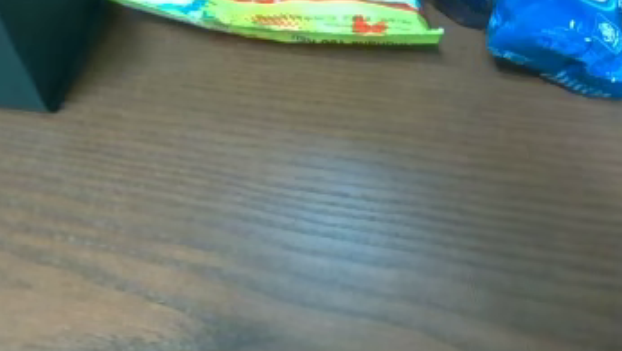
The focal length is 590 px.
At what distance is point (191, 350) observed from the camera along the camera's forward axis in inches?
7.35

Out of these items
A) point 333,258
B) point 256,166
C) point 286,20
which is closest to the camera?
point 333,258

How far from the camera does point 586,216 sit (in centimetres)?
22.4

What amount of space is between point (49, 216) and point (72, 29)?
8.9 cm

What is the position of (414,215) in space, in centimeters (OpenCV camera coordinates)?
(3.7, 1.5, 22.1)

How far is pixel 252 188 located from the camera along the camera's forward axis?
0.736 ft

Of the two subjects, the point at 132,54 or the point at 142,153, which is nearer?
the point at 142,153

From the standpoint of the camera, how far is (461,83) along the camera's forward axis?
0.26 meters

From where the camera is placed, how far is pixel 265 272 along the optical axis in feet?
0.67

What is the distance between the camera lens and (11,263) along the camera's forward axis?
0.20 metres

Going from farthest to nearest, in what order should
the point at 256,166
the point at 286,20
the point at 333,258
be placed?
the point at 286,20
the point at 256,166
the point at 333,258

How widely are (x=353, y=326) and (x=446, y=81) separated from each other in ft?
0.39

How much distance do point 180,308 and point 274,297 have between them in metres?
0.03

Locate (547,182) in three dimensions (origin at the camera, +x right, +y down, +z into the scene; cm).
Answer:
(8.7, 0.3, 23.2)

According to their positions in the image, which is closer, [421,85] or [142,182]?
[142,182]

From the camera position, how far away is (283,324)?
19.4 centimetres

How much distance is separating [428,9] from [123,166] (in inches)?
6.20

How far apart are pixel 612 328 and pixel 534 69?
114mm

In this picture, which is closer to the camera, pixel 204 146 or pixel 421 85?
pixel 204 146

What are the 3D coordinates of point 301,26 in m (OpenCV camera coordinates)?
(-0.005, -0.062, 0.253)

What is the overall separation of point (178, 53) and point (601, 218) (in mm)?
183

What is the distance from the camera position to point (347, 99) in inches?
9.89

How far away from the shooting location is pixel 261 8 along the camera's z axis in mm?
254
